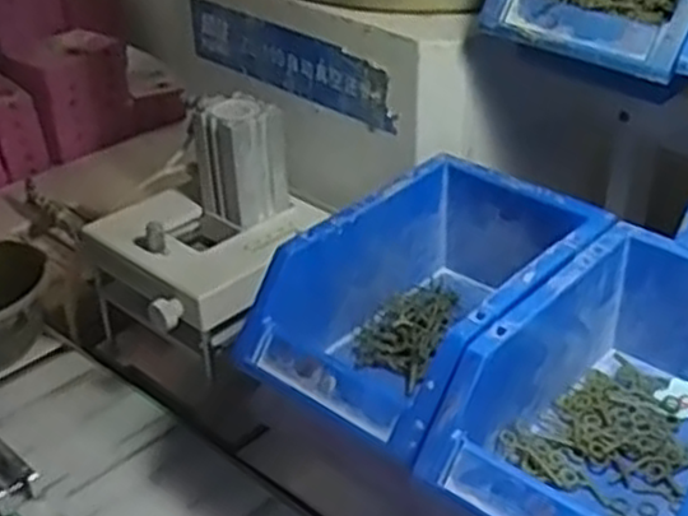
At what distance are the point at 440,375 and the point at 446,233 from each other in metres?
0.176

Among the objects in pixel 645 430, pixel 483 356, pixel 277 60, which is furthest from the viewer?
pixel 277 60

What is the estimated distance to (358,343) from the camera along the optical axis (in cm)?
52.4

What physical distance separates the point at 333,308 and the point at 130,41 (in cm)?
79.0

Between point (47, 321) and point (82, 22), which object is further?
point (82, 22)

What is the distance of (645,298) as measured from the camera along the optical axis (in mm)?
484

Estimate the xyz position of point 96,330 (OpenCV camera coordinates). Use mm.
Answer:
(-184, 55, 702)

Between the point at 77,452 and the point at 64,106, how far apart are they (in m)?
0.445

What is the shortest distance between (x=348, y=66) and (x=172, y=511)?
0.976 feet

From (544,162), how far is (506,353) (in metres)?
0.344

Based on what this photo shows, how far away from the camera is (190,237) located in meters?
0.674

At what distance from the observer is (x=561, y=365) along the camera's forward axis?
463 mm

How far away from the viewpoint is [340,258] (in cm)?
50.0

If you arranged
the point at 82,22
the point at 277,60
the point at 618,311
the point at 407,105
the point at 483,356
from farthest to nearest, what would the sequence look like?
1. the point at 82,22
2. the point at 277,60
3. the point at 407,105
4. the point at 618,311
5. the point at 483,356

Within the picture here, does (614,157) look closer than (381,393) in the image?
No

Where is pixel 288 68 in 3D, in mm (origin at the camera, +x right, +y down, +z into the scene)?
(-37, -129, 636)

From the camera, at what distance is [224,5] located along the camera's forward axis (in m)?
0.655

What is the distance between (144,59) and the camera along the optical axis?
119.6 cm

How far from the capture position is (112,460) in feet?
1.959

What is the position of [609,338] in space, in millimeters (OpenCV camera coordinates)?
(150, 45, 507)

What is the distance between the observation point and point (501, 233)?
544mm

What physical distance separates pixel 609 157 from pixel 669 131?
0.168 ft

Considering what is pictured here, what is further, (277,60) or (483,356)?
(277,60)
